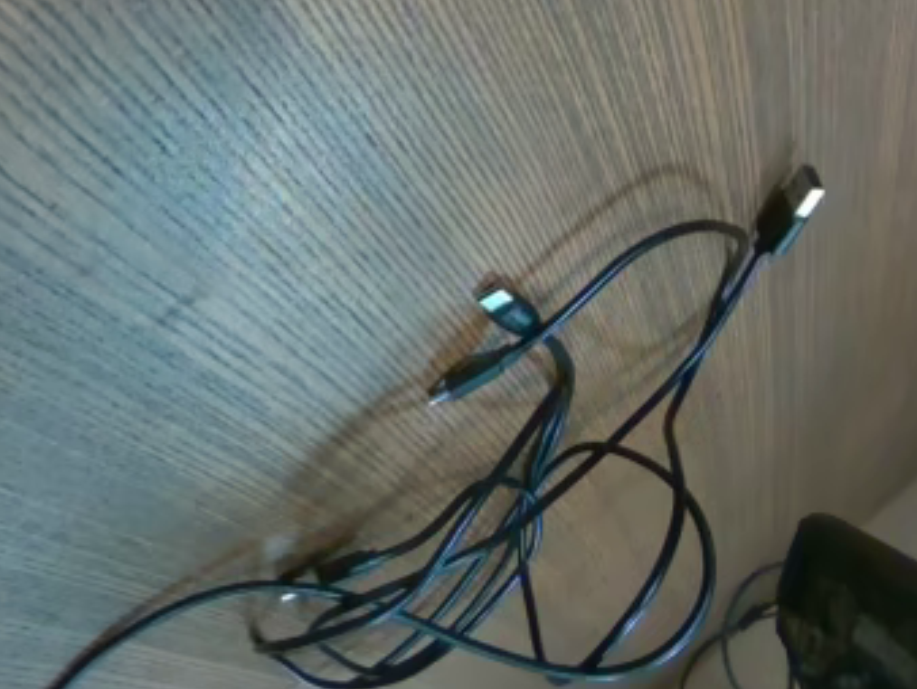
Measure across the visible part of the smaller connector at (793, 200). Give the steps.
Real size ≈ 3.3 cm
Opposite edges: (757, 253), (815, 170)
Apparent size = sqrt((815 - 757)^2 + (253 - 170)^2) = 101 px
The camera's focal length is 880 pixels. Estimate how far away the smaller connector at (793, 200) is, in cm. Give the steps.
Depth = focal length * real size / apparent size = 880 * 3.3 / 101 = 28.8 cm
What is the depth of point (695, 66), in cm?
22.2
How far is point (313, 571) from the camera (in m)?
0.28
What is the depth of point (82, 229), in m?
0.15
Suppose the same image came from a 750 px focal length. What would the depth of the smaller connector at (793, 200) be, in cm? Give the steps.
Depth = focal length * real size / apparent size = 750 * 3.3 / 101 = 24.5 cm
